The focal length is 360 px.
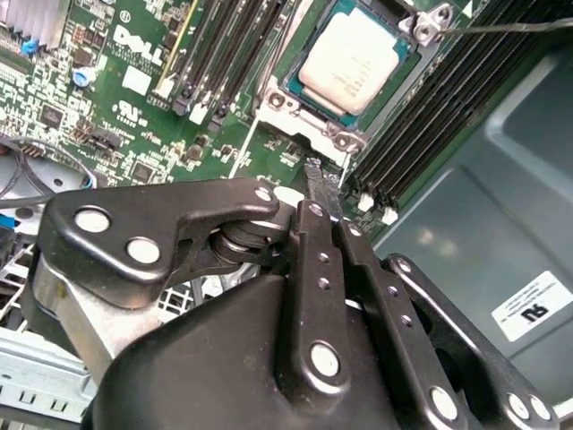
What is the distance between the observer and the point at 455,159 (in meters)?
0.22

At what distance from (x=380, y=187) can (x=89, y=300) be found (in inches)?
7.73

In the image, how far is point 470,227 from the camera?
0.19 meters

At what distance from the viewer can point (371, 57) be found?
18.6 centimetres

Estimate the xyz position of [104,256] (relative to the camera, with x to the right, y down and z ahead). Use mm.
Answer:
(-33, 8, 64)

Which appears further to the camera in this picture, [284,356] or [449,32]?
[449,32]

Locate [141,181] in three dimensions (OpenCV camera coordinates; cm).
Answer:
(-9.4, -2.1, 23.2)

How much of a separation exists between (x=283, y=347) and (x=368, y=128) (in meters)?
0.17

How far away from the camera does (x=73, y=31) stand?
0.18 m

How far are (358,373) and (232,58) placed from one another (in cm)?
16.9

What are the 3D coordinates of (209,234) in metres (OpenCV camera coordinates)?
(-0.023, 0.006, 0.109)

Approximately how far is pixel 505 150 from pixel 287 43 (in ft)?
0.43

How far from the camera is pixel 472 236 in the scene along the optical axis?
187mm

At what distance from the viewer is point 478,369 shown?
0.294 feet

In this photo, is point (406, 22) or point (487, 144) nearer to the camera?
point (406, 22)

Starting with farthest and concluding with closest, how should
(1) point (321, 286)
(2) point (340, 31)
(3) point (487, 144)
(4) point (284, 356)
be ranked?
(3) point (487, 144), (2) point (340, 31), (1) point (321, 286), (4) point (284, 356)

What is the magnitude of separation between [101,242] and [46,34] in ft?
0.56

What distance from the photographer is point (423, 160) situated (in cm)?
22.4

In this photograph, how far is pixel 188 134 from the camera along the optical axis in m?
0.21

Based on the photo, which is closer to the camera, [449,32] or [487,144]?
[449,32]

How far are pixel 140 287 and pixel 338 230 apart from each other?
0.247 ft

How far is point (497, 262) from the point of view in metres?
0.17

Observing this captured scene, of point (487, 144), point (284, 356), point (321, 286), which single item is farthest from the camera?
point (487, 144)
